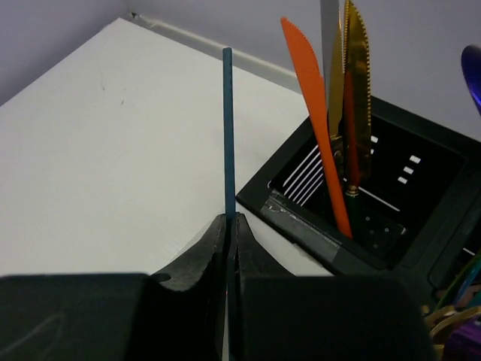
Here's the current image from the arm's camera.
Would it be false to say the blue spoon near column 470, row 56 is to the right of the orange plastic knife near column 303, row 56 from the camera's view?
Answer: No
To grab the orange plastic knife near column 303, row 56 from the side while staying clear of the blue spoon near column 470, row 56, approach from its right or left side, camera's view?
Answer: Left
